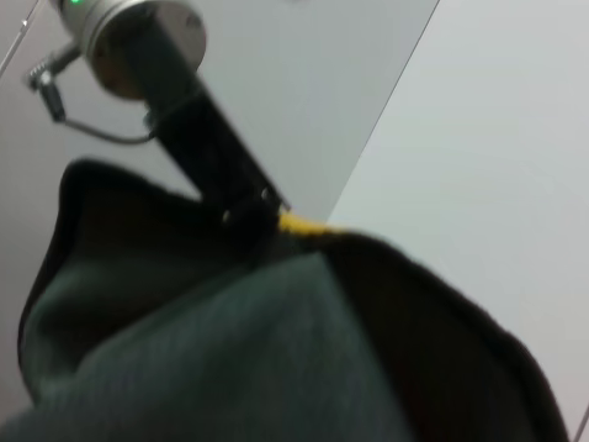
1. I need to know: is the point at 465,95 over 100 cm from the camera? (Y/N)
N
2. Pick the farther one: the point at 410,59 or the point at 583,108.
point at 410,59
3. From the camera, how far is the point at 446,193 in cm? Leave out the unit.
77.5
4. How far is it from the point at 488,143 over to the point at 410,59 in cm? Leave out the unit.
20.0
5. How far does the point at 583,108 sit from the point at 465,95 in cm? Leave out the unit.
15.0
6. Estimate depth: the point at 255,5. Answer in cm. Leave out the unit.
79.4
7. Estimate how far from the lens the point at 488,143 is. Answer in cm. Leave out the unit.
76.0
